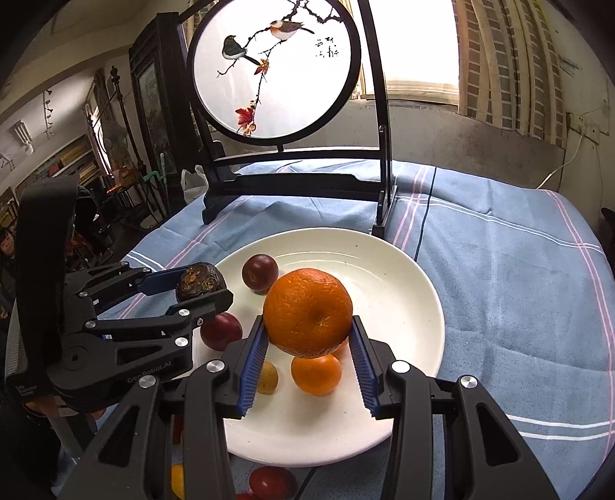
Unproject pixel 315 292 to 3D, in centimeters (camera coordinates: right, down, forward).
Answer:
(0.3, 1.4, 10.8)

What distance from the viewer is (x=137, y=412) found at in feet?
0.16

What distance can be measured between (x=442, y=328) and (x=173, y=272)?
0.730ft

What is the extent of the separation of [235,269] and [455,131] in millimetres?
943

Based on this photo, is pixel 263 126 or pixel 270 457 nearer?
pixel 270 457

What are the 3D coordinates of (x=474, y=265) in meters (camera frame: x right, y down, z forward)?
(0.206, 0.004, 0.243)

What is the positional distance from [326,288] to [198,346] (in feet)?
0.57

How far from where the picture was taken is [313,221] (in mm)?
380

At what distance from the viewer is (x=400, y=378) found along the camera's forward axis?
70 millimetres

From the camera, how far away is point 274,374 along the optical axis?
0.17 metres

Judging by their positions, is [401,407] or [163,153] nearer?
[401,407]

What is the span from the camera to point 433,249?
0.918ft

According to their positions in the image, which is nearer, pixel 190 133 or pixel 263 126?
pixel 263 126

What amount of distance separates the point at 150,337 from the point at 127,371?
34 millimetres

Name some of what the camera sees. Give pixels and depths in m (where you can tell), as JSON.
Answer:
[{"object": "dark red plum", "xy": [260, 272], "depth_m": 0.248}, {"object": "small yellow-brown fruit", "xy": [267, 377], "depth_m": 0.165}, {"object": "dark brown wrinkled fruit", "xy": [200, 283], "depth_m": 0.164}, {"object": "black stand", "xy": [296, 181], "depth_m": 0.386}, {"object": "person", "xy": [8, 254]}, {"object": "white plate", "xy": [408, 319], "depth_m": 0.199}]

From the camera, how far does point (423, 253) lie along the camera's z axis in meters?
0.28

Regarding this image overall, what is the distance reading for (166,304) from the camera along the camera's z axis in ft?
0.92

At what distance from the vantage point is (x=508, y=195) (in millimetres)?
338
